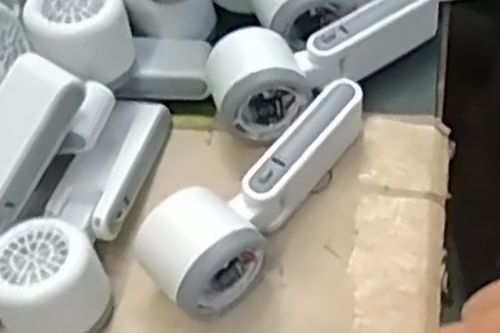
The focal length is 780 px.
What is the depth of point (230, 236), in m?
0.433
